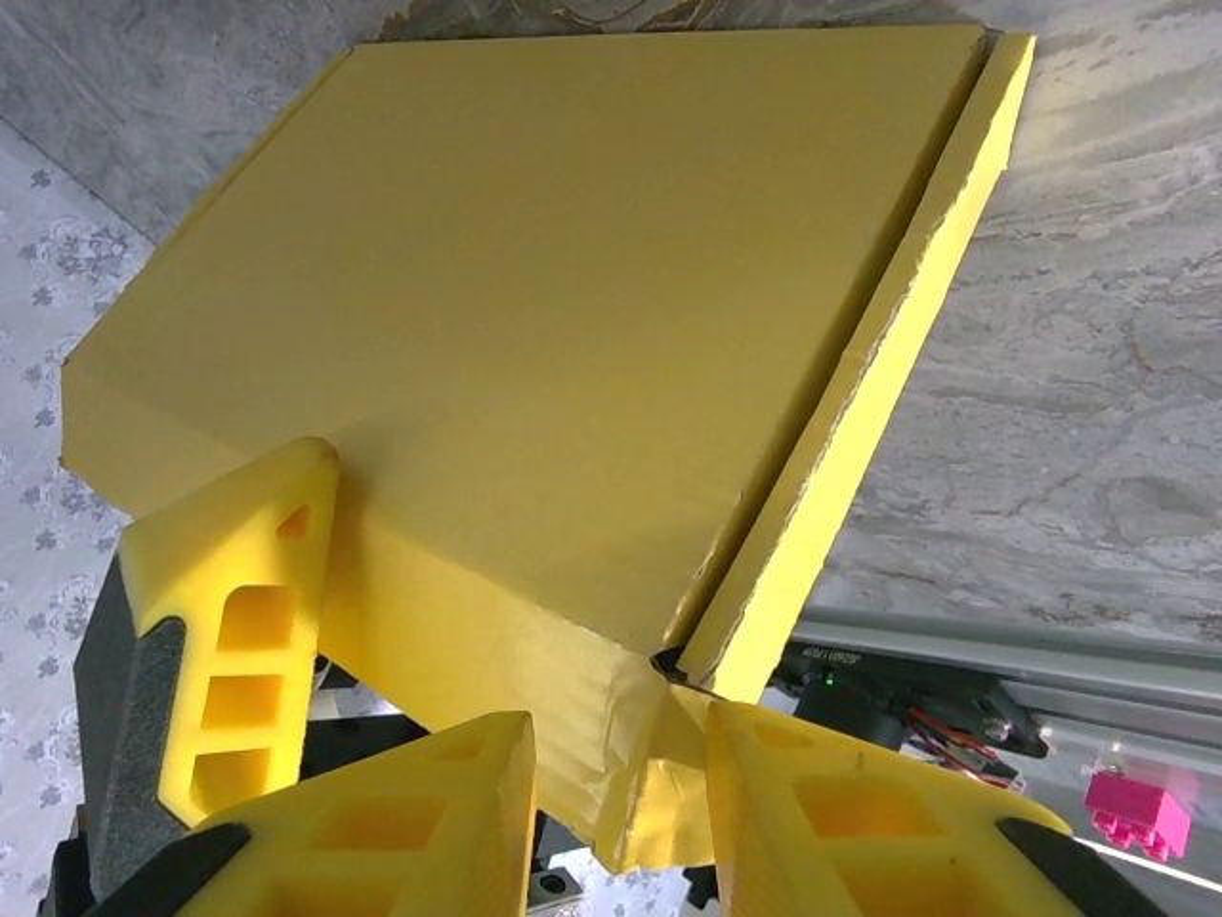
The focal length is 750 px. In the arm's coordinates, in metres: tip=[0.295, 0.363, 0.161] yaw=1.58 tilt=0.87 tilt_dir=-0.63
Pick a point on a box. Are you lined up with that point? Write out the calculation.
Box: at (554, 287)
Where the gripper would land, going straight down: (741, 555)
Error right in the picture ≈ -0.055 m
Error up in the picture ≈ -0.009 m (measured in the arm's xy plane; from this camera angle, the point appears above the landing spot)
Picture right, in the arm's axes = (cos(yaw), sin(yaw)) = (cos(1.58), sin(1.58)) = (-0.009, 1.000)
Picture up, in the arm's axes = (-sin(yaw), cos(yaw)) = (-1.000, -0.009)
Move = error right * picture right + error up * picture up = -0.055 * (-0.009, 1.000) + (-0.009) * (-1.000, -0.009) = (0.009, -0.055) m
Goal = tip + move = (0.295, 0.363) + (0.009, -0.055) = (0.304, 0.308) m
Distance to move = sqrt(0.009^2 + (-0.055)^2) = 0.056 m
Lined up (within 0.02 m)? 0.056 >= 0.02, so no
